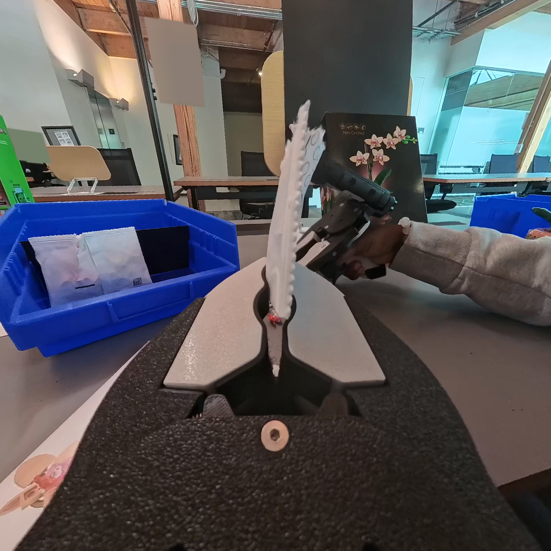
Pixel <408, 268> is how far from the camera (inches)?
It's about 11.8 inches away.
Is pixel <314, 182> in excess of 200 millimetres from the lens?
yes
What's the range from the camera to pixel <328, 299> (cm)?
Close to 9.4 centimetres.
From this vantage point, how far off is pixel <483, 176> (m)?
Roughly 2.383 metres from the viewpoint.
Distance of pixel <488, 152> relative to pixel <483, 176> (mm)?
roughly 3683 millimetres
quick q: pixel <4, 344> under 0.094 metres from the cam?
no
